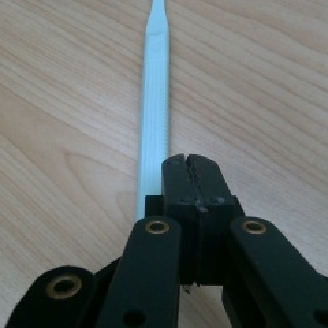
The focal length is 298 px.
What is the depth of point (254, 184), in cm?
11.7
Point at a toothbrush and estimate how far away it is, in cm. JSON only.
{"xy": [156, 117], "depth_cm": 13.0}
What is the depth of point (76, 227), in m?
0.12
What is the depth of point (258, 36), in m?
0.15
